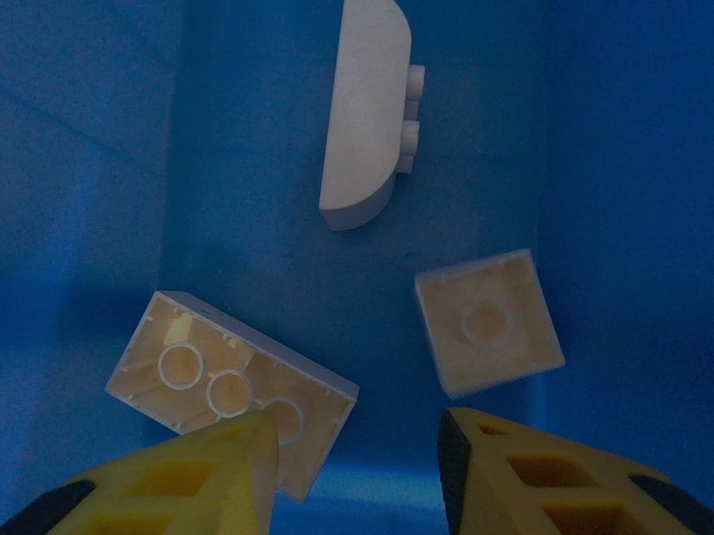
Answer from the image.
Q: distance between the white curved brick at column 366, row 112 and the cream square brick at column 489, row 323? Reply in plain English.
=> Roughly 2.6 in in a straight line.
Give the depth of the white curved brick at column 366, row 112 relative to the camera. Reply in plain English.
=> 4.6 in from the camera.
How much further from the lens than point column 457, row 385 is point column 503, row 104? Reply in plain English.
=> It's 0.9 in deeper.
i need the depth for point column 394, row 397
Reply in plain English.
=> The depth is 5.4 in.
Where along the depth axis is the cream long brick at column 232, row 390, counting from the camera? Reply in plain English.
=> About 4.7 in from the camera.
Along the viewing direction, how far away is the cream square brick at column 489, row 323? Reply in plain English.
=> About 4.7 in from the camera.
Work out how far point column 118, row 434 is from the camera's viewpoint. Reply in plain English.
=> Depth: 5.2 in.
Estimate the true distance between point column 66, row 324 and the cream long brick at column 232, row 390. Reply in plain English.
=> 1.8 in or so.
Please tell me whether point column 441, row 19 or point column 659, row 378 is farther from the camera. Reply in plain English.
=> Point column 441, row 19 is more distant.
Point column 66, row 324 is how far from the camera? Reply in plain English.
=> Estimated at 4.5 in.
